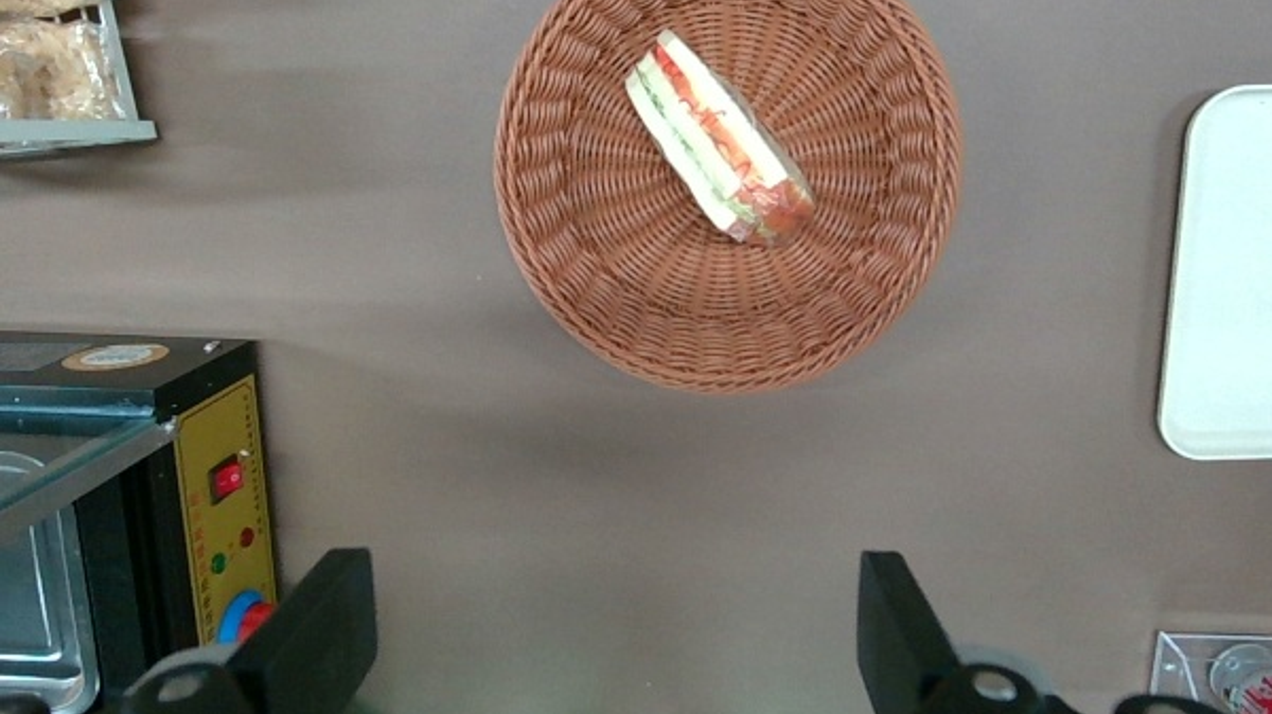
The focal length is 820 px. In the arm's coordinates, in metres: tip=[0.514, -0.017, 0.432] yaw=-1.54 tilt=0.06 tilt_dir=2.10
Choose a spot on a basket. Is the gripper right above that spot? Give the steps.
Basket: at (575, 246)
Going straight down, the gripper lands at: (693, 257)
Gap right in the image ≈ -0.082 m
Gap up in the image ≈ 0.010 m
Image right, in the arm's axes = (cos(yaw), sin(yaw)) = (cos(-1.54), sin(-1.54)) = (0.031, -1.000)
Image up, in the arm's axes = (-sin(yaw), cos(yaw)) = (1.000, 0.031)
Move = gap right × image right + gap up × image up = -0.082 × (0.031, -1.000) + 0.010 × (1.000, 0.031) = (0.007, 0.082) m
Target = tip + move = (0.514, -0.017) + (0.007, 0.082) = (0.521, 0.065) m
Distance to move = √(0.007² + 0.082²) = 0.082 m
Lined up (within 0.02 m)? 0.082 ≥ 0.02, so no
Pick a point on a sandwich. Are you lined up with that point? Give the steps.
Sandwich: at (719, 136)
Going straight down, the gripper lands at: (693, 257)
Gap right in the image ≈ 0.019 m
Gap up in the image ≈ 0.083 m
Image right, in the arm's axes = (cos(yaw), sin(yaw)) = (cos(-1.54), sin(-1.54)) = (0.031, -1.000)
Image up, in the arm's axes = (-sin(yaw), cos(yaw)) = (1.000, 0.031)
Move = gap right × image right + gap up × image up = 0.019 × (0.031, -1.000) + 0.083 × (1.000, 0.031) = (0.084, -0.016) m
Target = tip + move = (0.514, -0.017) + (0.084, -0.016) = (0.598, -0.033) m
Distance to move = √(0.084² + (-0.016)²) = 0.086 m
Lined up (within 0.02 m)? 0.086 ≥ 0.02, so no
